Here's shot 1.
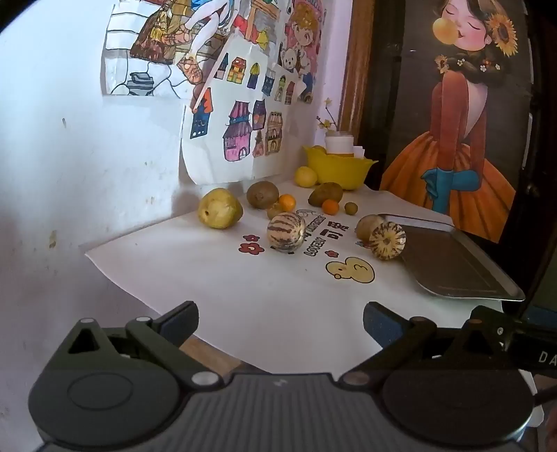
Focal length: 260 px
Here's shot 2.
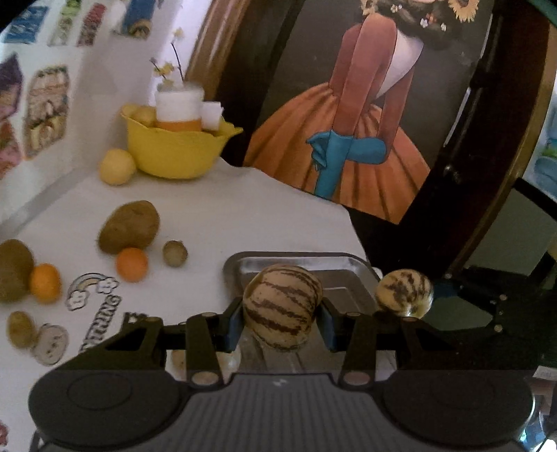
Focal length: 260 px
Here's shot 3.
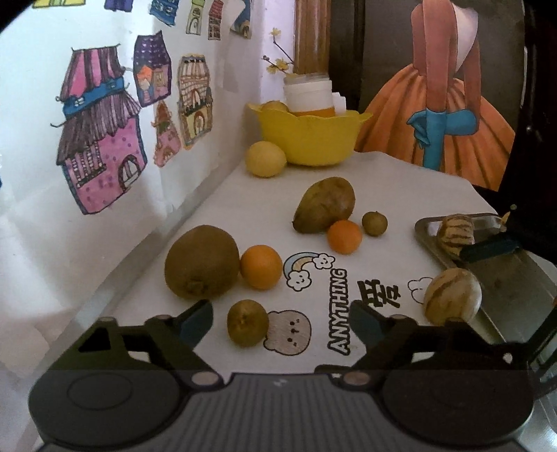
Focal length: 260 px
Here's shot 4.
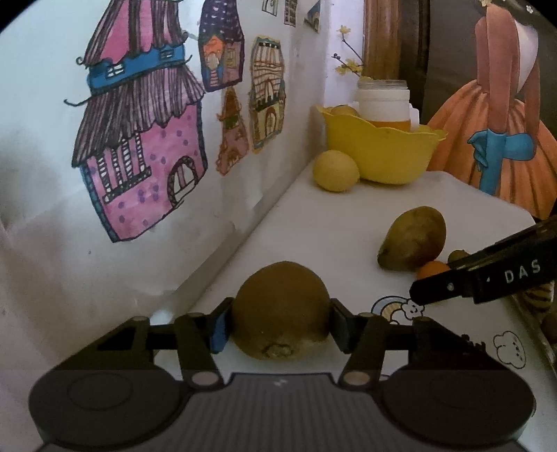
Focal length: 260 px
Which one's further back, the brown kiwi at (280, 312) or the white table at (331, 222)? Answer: white table
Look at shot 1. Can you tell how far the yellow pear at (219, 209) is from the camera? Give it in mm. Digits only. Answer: 330
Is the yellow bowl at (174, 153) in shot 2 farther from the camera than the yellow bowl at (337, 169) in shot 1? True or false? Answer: False
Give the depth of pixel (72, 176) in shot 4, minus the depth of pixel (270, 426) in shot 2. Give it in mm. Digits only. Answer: 25
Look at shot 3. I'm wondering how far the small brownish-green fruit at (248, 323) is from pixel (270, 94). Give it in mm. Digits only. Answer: 471
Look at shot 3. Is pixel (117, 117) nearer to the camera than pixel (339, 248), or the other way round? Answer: pixel (117, 117)
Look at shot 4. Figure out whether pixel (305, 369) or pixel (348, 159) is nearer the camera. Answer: pixel (305, 369)
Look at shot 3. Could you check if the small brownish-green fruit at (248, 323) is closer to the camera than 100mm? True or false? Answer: False
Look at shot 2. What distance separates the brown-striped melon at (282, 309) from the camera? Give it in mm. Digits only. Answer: 125
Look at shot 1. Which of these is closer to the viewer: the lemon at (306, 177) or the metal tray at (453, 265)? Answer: metal tray
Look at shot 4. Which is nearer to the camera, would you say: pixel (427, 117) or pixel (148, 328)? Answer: pixel (148, 328)
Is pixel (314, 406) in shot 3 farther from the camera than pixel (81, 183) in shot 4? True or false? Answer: False
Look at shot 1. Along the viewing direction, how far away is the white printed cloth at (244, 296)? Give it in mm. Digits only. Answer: 234
